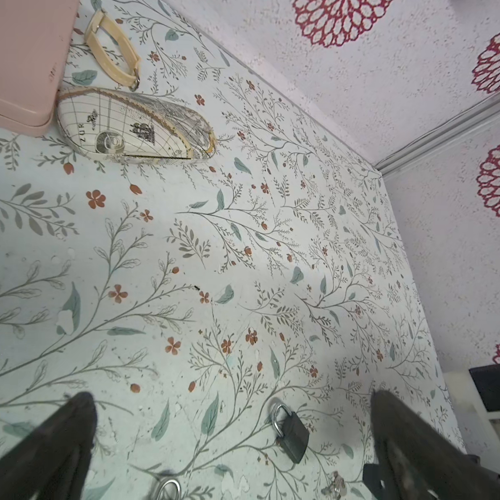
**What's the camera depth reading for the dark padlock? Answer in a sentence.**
The camera sees the dark padlock at a depth of 27.8 cm.

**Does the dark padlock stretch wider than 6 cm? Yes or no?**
no

